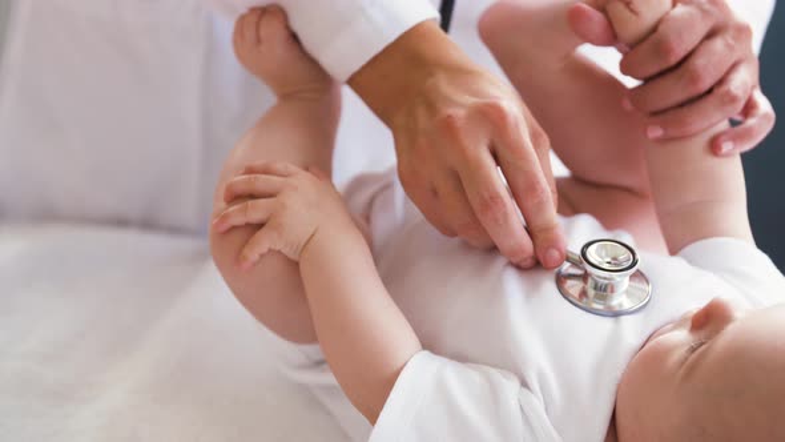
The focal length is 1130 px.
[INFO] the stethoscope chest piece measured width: 4.5cm
